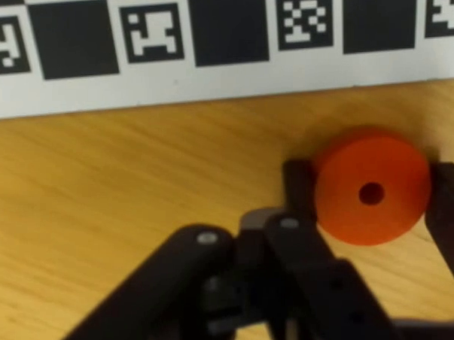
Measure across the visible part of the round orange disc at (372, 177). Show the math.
Physical size ≈ 3.7 cm
Edge pixels: (369, 126), (376, 245)
Apparent size = sqrt((376 - 369)^2 + (245 - 126)^2) = 119 px
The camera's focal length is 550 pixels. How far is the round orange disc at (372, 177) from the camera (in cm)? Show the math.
Depth = focal length * physical size / apparent size = 550 * 3.7 / 119 = 17.1 cm
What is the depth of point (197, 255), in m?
0.112
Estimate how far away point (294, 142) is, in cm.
16.6
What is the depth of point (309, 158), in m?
0.168
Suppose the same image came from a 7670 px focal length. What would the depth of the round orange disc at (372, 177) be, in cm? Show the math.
Depth = focal length * physical size / apparent size = 7670 * 3.7 / 119 = 238.5 cm
